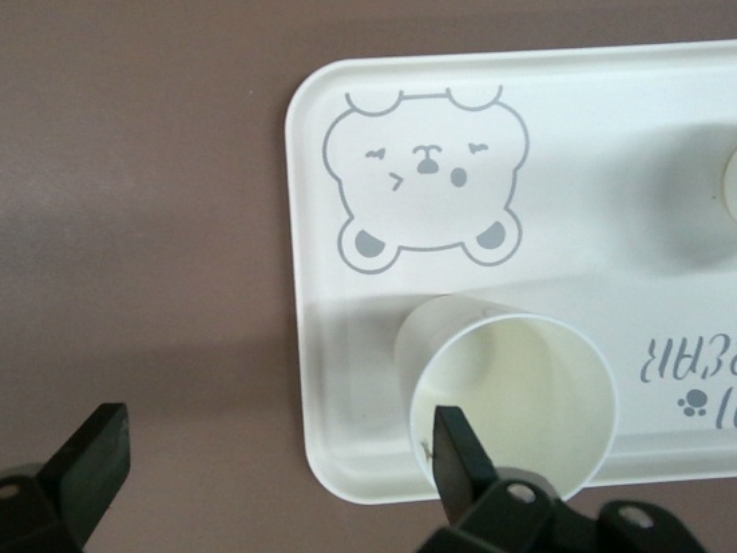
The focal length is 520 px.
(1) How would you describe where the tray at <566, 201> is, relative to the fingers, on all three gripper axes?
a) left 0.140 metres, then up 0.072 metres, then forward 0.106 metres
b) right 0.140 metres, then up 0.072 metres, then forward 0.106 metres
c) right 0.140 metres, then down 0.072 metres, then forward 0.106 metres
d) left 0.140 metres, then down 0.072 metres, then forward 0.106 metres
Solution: b
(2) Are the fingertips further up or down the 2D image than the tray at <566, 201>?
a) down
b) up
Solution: a
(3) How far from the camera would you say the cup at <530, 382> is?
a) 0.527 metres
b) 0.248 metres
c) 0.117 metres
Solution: b
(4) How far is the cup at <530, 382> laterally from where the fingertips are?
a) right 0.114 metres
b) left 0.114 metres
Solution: a
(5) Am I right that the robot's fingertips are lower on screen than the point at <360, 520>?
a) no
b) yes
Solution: a
